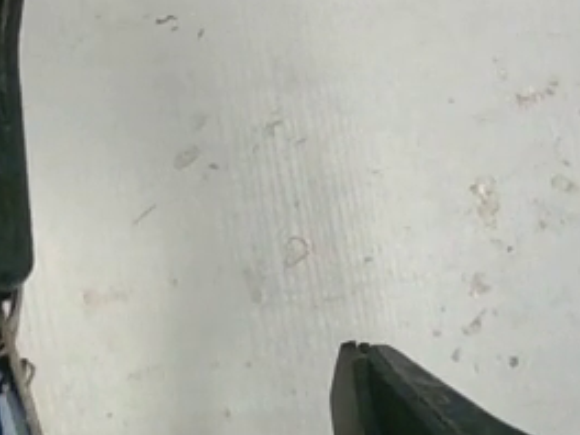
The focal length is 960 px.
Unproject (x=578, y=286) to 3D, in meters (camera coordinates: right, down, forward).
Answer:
(0.114, 0.028, 0.396)

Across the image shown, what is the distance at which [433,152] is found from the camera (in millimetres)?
405

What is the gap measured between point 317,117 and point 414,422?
303mm

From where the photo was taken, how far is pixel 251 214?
0.39 m

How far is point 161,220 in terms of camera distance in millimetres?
389

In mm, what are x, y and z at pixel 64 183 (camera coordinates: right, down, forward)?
(-94, -14, 389)

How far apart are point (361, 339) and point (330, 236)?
43 millimetres

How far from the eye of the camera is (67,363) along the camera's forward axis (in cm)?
37.2

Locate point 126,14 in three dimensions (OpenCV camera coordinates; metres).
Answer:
(-0.071, -0.087, 0.408)

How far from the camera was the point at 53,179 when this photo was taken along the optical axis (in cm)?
38.9

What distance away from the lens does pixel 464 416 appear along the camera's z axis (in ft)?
0.37

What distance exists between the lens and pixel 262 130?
40.1 cm

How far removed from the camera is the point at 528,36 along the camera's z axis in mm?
420

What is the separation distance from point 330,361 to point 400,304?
0.04 metres

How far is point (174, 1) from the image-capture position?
1.349 ft
